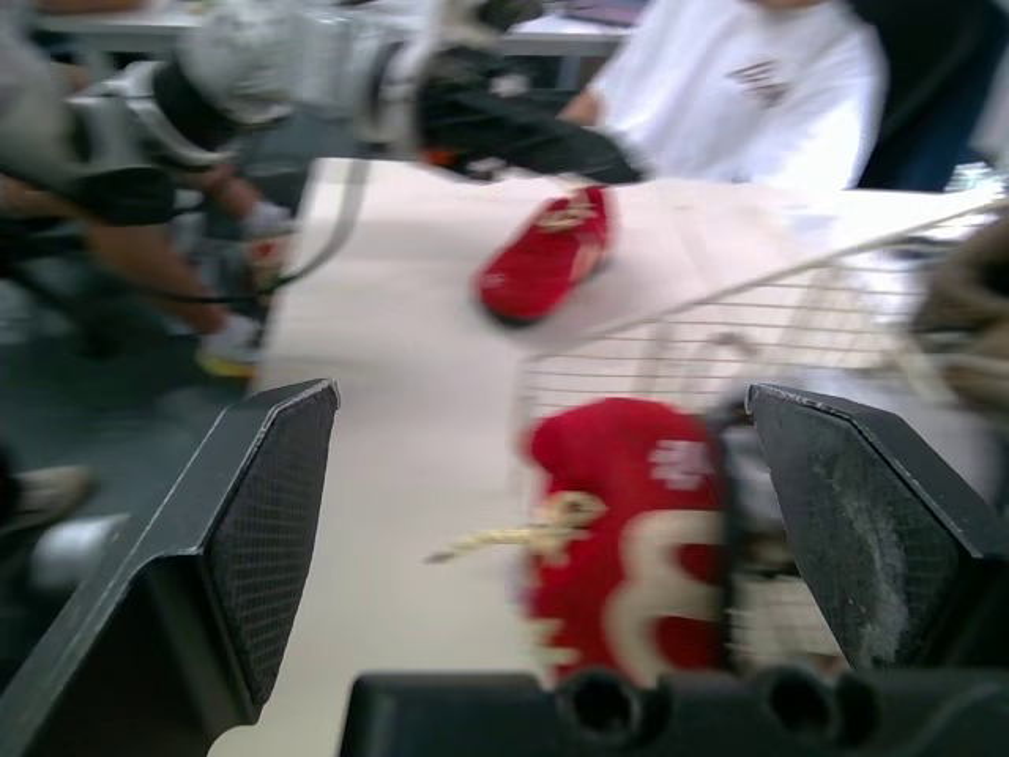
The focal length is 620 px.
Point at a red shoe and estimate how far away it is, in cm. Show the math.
Pixel: (562, 248)
Endpoints: (527, 231), (579, 283)
Span in pixels = sqrt((579 - 527)^2 + (283 - 231)^2) = 74 px
Physical span: about 6.0 cm
Distance from the camera = focal length * physical span / span in pixels = 620 * 6.0 / 74 = 50.3 cm
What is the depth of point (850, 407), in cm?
8.2
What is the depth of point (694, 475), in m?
0.204
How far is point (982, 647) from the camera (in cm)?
6.0
